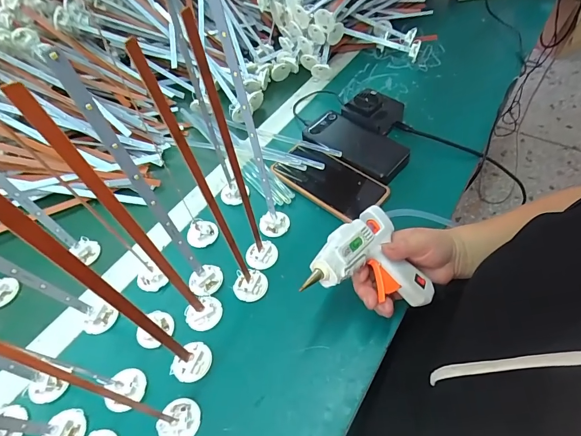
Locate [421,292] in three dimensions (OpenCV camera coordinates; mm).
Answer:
(132, 76, 348)

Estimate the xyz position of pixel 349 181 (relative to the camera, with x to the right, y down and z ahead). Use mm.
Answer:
(83, -51, 493)

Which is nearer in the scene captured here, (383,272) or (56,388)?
(383,272)

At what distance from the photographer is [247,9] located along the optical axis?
0.723 metres

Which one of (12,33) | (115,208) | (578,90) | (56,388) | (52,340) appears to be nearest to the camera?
(115,208)

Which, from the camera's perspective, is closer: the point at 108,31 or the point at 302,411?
the point at 302,411

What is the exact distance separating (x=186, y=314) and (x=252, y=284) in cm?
7.8

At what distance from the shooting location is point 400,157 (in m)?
0.496

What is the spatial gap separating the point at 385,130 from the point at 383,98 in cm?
6.2

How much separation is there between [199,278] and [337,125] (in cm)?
30.1

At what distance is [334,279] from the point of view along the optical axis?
0.985 feet

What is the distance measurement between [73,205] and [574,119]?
1812mm

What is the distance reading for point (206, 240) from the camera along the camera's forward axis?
0.464m

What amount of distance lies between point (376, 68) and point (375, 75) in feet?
0.068

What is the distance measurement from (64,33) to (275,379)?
0.651 metres

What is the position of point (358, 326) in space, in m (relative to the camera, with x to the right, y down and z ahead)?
(0.077, 0.119, 0.388)

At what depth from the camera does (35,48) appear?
0.605 metres

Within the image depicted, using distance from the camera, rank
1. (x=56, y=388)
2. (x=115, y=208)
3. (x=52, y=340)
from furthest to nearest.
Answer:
(x=52, y=340) > (x=56, y=388) > (x=115, y=208)

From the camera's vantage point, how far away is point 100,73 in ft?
2.083

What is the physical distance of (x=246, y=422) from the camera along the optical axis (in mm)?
350

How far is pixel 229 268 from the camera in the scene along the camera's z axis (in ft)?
1.452

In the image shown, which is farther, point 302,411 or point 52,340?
point 52,340

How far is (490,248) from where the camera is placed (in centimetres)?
38.1
